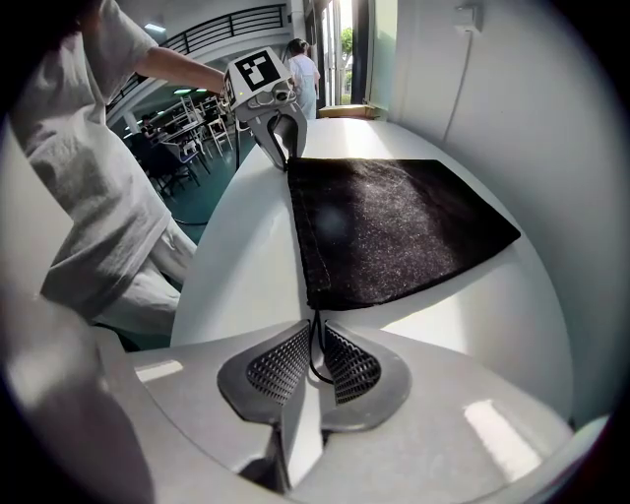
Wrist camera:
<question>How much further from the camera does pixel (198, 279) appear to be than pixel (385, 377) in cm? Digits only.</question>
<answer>10.1</answer>
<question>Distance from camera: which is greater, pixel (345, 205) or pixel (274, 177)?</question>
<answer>pixel (274, 177)</answer>
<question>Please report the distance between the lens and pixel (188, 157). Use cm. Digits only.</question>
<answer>175.3</answer>
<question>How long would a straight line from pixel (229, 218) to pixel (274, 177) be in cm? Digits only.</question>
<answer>11.2</answer>
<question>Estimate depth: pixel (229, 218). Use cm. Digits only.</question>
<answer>19.8</answer>
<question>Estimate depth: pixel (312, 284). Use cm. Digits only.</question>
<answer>12.6</answer>
